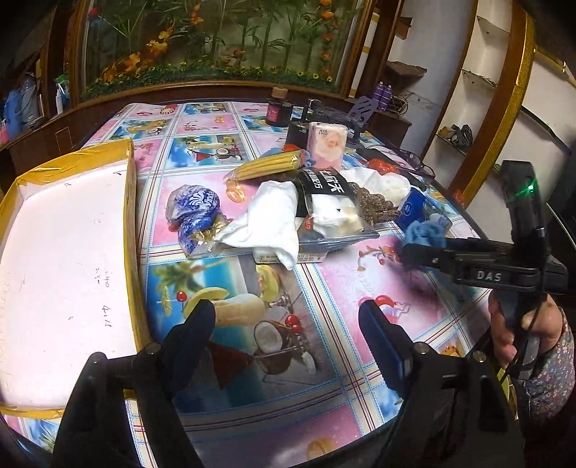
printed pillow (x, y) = printed pillow not found
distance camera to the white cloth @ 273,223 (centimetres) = 17.5
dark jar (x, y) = 277,107
